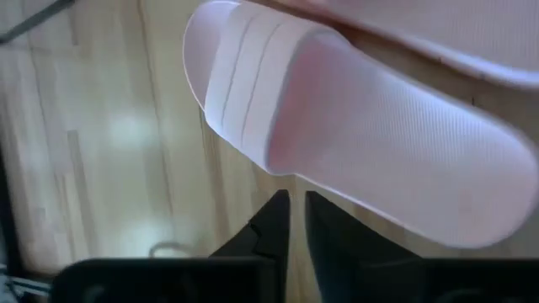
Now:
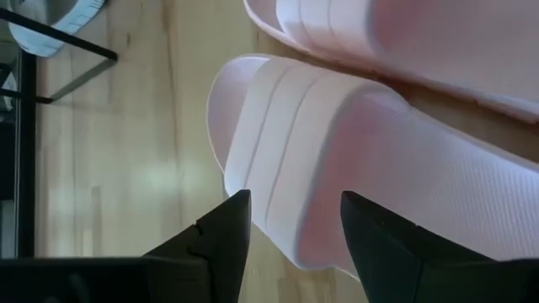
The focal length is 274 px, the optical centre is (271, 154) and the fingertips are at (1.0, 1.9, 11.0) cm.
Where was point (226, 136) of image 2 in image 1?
[204, 75]
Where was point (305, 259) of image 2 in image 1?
[273, 166]
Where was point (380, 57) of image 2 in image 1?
[331, 5]
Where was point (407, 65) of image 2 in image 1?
[351, 11]
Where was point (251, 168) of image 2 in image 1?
[227, 100]
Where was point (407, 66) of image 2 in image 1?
[351, 13]
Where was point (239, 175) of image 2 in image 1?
[218, 107]
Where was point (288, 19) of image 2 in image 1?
out of view
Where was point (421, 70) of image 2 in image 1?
[361, 16]
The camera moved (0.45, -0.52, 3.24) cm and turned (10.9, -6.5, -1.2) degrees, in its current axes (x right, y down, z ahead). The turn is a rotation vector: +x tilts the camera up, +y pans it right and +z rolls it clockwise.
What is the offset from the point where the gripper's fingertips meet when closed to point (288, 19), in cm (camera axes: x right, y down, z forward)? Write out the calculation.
Match in image 1: out of view, so can't triangulate
Depth by eye ~ 16.7 cm
Right of the camera = (x - centre x) * depth / focal length = (288 - 271) * 16.7 / 274 = 1.0 cm
Down from the camera = (y - centre y) * depth / focal length = (19 - 154) * 16.7 / 274 = -8.2 cm
Offset = (right, down, depth) - fingertips = (1.0, -8.2, 16.7) - (1.0, 1.9, 11.0) = (0.0, -10.1, 5.7) cm
Between the fingers? no
